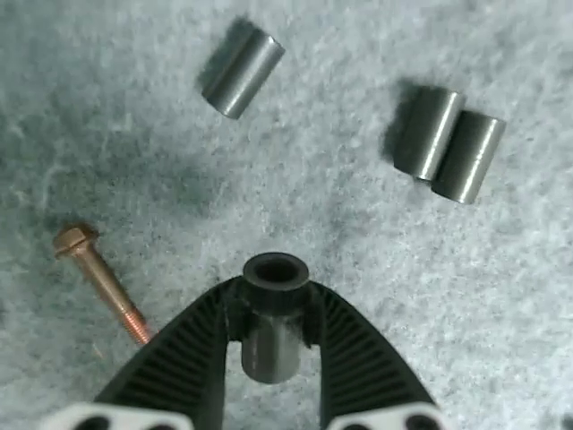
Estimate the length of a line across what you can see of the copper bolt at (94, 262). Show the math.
True size ≈ 5.5 cm
Edge pixels: (64, 230), (142, 314)
Size in pixels = √((142 - 64)² + (314 - 230)²) = 115 px
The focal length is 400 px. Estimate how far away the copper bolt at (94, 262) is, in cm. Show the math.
Depth = focal length · true size / size in pixels = 400 · 5.5 / 115 = 19.1 cm
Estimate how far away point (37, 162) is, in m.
0.185
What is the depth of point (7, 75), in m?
0.176
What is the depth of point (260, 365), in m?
0.115
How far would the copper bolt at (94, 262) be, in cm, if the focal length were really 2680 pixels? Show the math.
Depth = focal length · true size / size in pixels = 2680 · 5.5 / 115 = 128.2 cm
